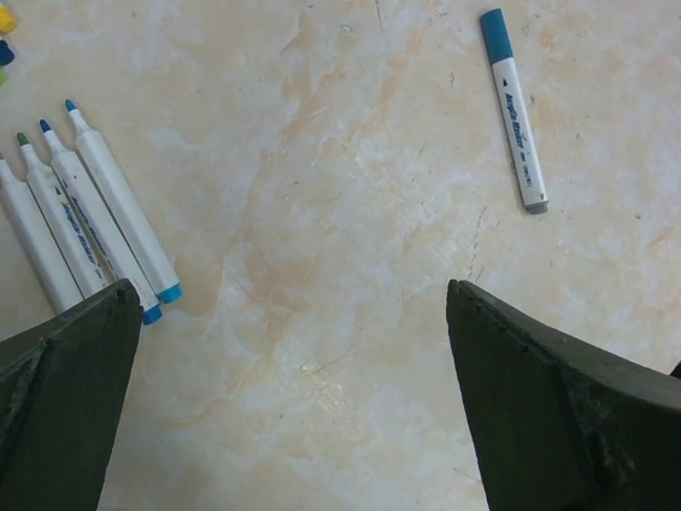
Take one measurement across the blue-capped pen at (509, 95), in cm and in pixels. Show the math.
Physical size ≈ 12.2 cm
Endpoints: (489, 11), (538, 214)
Apparent size = √((538 − 489)² + (214 − 11)²) = 209 px
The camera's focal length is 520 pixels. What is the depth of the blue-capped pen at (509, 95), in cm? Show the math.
Distance from the camera = focal length × physical size ÷ apparent size = 520 × 12.2 ÷ 209 = 30.4 cm
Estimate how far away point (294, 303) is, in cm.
27.7
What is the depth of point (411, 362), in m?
0.29
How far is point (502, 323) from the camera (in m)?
0.11
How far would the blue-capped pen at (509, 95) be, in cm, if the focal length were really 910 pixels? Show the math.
Distance from the camera = focal length × physical size ÷ apparent size = 910 × 12.2 ÷ 209 = 53.1 cm
